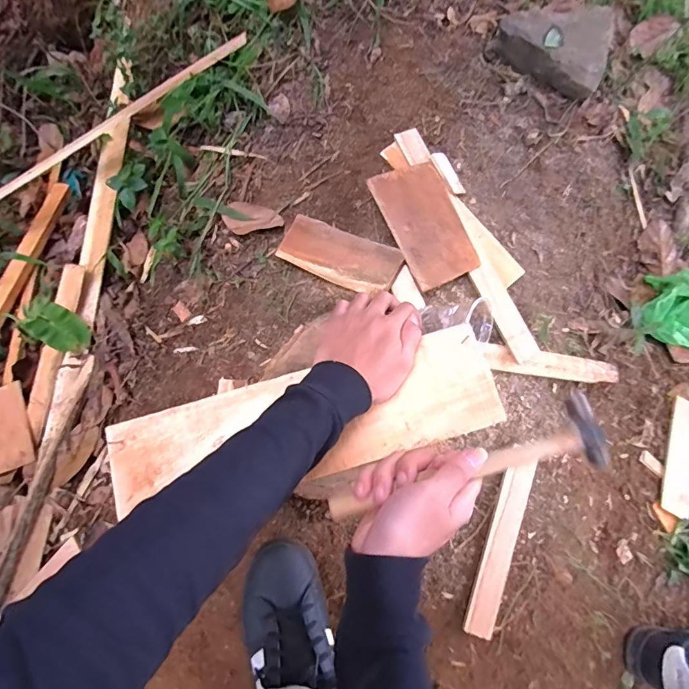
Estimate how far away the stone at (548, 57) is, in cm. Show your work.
Endpoints: (495, 50), (609, 50)
Physical span ≈ 17.7 cm
Apparent span = 609 - 495 = 114 px
Focal length ≈ 440 px
Distance from the camera = focal length × physical span / apparent span = 440 × 17.7 / 114 = 68.3 cm
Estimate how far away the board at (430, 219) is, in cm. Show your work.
Endpoints: (398, 169), (454, 279)
Physical span ≈ 18.3 cm
Apparent span = √((454 - 398)² + (279 - 169)²) = 123 px
Distance from the camera = focal length × physical span / apparent span = 440 × 18.3 / 123 = 65.5 cm
